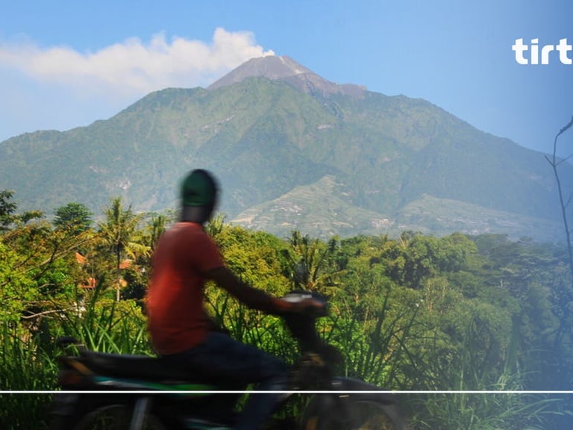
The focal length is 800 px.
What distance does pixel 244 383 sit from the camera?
1737mm

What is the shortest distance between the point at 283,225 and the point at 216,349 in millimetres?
53836

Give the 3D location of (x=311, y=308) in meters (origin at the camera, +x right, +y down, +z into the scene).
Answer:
(0.05, 0.19, 1.64)

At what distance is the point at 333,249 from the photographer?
66.4ft

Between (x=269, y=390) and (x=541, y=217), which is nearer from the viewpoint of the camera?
(x=269, y=390)

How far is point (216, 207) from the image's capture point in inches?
65.6

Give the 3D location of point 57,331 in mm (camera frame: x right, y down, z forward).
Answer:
(-906, 461, 3159)

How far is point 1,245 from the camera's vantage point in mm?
20260

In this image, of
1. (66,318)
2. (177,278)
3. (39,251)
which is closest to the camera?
(177,278)

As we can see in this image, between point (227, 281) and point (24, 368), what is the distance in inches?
63.3

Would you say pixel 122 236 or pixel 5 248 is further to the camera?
pixel 122 236

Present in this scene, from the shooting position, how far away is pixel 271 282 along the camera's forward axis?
84.5ft

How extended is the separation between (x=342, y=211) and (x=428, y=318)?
4207cm

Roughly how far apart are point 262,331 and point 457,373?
33.1 inches

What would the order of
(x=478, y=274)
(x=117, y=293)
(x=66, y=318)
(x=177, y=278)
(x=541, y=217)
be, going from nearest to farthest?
1. (x=177, y=278)
2. (x=66, y=318)
3. (x=117, y=293)
4. (x=478, y=274)
5. (x=541, y=217)

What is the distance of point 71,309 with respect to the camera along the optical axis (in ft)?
10.6

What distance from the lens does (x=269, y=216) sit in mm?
61206

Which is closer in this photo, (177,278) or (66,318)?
(177,278)

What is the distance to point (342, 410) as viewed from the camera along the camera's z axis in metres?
1.82

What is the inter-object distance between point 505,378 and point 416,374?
46 cm

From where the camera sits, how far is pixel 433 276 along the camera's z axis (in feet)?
92.9

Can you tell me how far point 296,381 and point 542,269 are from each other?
23382mm

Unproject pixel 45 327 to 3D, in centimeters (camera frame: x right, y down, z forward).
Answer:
(-93, 43, 309)
